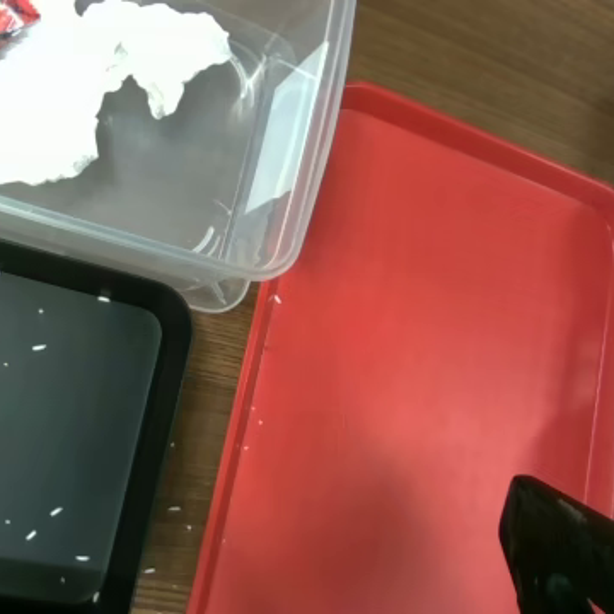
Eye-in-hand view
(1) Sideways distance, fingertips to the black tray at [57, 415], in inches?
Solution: 3.9 left
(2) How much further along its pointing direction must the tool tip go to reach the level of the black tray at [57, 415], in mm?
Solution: 175
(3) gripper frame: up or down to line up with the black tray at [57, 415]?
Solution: down
